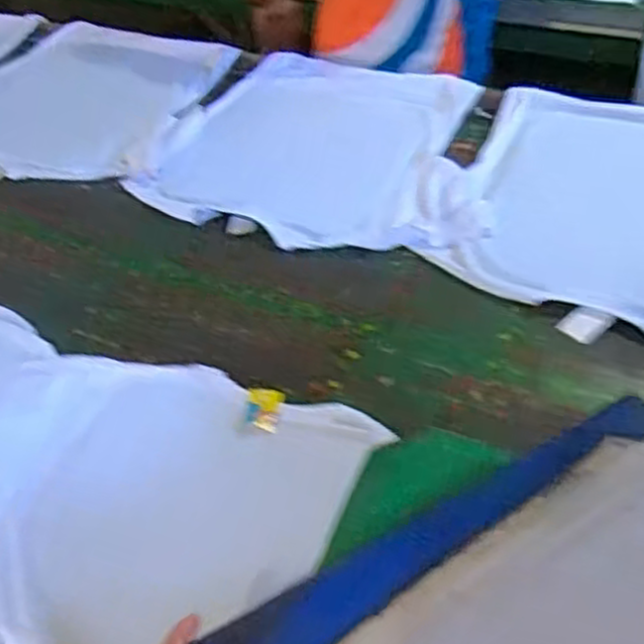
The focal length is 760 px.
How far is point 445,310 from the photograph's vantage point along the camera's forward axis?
1.035m

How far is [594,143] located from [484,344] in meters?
0.454

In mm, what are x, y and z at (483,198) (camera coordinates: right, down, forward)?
(245, -188, 1172)

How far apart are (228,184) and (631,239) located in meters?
0.626

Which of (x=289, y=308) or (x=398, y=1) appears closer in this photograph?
(x=289, y=308)

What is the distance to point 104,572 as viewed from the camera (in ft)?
2.452

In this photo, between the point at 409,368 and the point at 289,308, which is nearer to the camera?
the point at 409,368

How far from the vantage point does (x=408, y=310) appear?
1.042 metres

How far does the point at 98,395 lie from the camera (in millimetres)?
911

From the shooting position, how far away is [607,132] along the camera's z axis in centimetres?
124.4

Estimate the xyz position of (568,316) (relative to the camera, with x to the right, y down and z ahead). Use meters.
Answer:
(0.321, -0.007, 1.005)

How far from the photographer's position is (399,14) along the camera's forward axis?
4.837 ft

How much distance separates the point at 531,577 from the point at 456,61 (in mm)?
1235

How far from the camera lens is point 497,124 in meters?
1.298

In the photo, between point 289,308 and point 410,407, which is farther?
point 289,308

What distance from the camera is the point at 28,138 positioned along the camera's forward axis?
1413 millimetres

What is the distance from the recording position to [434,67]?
4.982ft

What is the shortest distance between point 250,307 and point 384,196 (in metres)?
0.301

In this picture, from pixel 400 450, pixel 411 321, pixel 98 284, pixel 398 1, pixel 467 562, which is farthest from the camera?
pixel 398 1

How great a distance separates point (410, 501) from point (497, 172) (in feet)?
2.442

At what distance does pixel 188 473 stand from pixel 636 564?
1.596ft

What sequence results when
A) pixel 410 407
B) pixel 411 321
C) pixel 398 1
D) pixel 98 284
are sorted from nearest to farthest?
pixel 410 407 → pixel 411 321 → pixel 98 284 → pixel 398 1

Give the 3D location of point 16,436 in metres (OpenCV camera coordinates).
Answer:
(-0.361, 0.135, 0.877)
